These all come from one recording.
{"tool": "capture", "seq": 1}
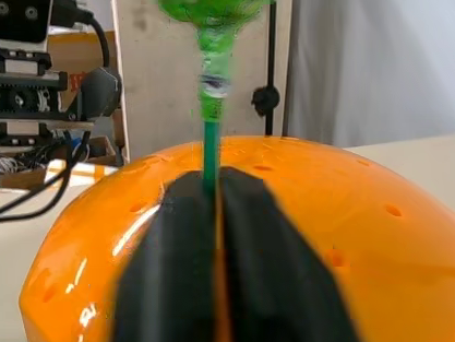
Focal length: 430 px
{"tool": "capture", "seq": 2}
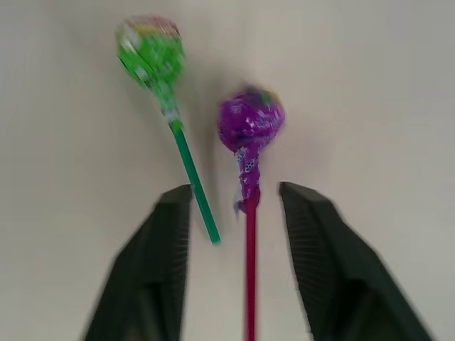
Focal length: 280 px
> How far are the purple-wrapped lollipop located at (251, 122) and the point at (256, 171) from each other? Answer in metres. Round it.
roughly 0.02 metres
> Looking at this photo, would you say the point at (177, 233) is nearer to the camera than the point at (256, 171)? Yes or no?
yes
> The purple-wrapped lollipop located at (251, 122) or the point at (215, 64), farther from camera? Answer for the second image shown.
the point at (215, 64)
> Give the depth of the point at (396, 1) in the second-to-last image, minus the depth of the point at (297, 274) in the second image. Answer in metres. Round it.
0.83 metres
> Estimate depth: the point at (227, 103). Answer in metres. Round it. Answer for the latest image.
roughly 0.11 metres
